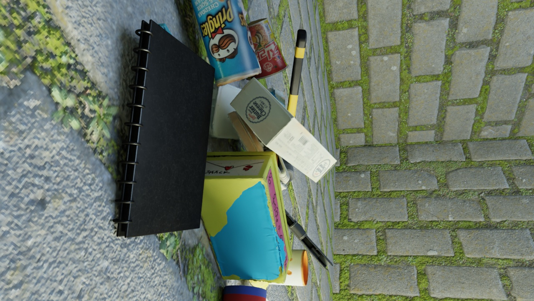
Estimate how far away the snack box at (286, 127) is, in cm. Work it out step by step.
Edge pixels: (240, 91), (324, 175)
Real size across the view ≈ 19.5 cm
Size in pixels = sqrt((324 - 240)^2 + (175 - 91)^2) = 119 px
Focal length ≈ 380 px
Distance from the camera = focal length * real size / size in pixels = 380 * 19.5 / 119 = 62.3 cm
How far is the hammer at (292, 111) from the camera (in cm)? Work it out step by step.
Edge pixels: (299, 29), (284, 184)
Real size across the view ≈ 34.6 cm
Size in pixels = sqrt((299 - 284)^2 + (184 - 29)^2) = 156 px
Distance from the camera = focal length * real size / size in pixels = 380 * 34.6 / 156 = 84.3 cm
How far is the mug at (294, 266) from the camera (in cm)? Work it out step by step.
Edge pixels: (269, 283), (306, 283)
Real size across the view ≈ 8.9 cm
Size in pixels = 306 - 269 = 37 px
Distance from the camera = focal length * real size / size in pixels = 380 * 8.9 / 37 = 91.4 cm
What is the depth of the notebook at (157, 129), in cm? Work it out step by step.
Edge pixels: (154, 21), (130, 237)
Real size across the view ≈ 26.7 cm
Size in pixels = sqrt((154 - 130)^2 + (237 - 21)^2) = 217 px
Distance from the camera = focal length * real size / size in pixels = 380 * 26.7 / 217 = 46.8 cm
